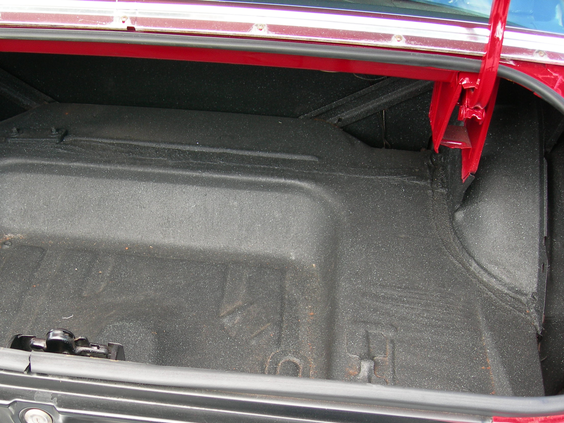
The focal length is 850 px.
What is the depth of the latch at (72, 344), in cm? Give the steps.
Endpoints: (13, 336), (123, 347)
True size ≈ 13.4 cm
Apparent size = √((123 − 13)² + (347 − 336)²) = 111 px
Depth = focal length × true size / apparent size = 850 × 13.4 / 111 = 102.6 cm
